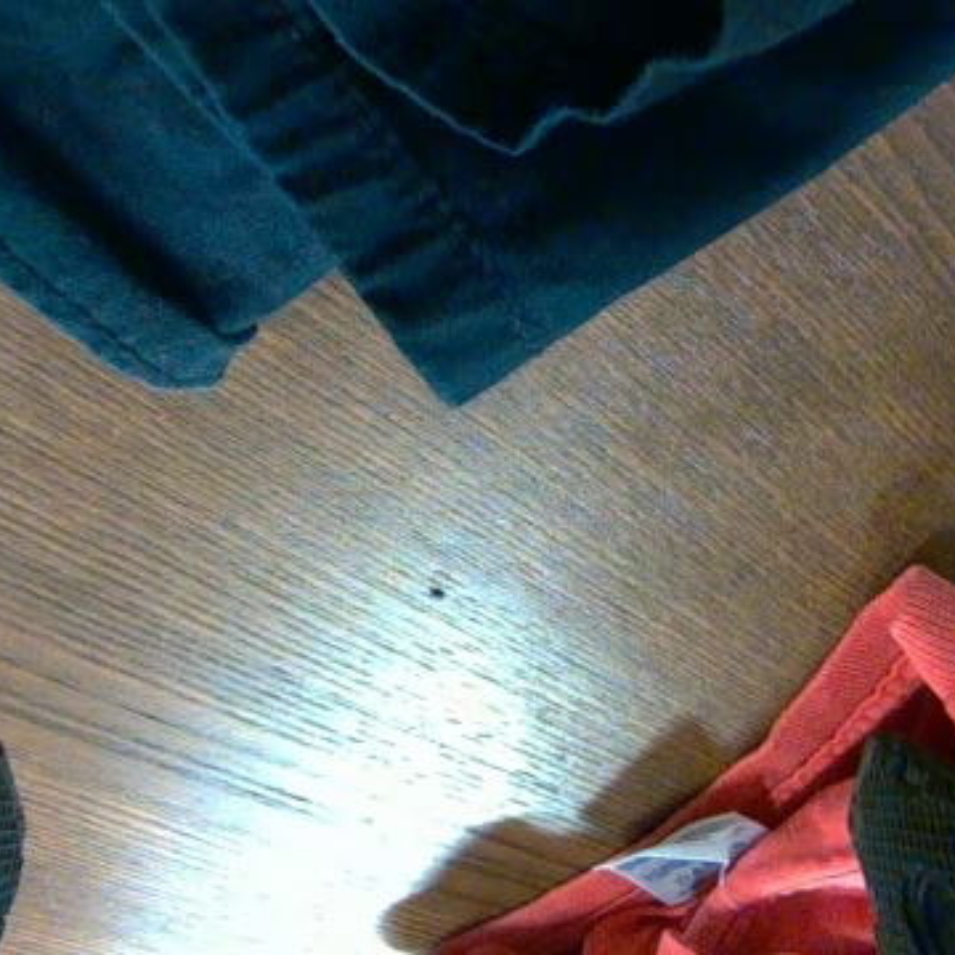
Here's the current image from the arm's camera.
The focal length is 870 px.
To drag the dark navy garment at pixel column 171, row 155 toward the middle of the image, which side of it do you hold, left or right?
Right
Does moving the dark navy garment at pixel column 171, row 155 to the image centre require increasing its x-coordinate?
Yes
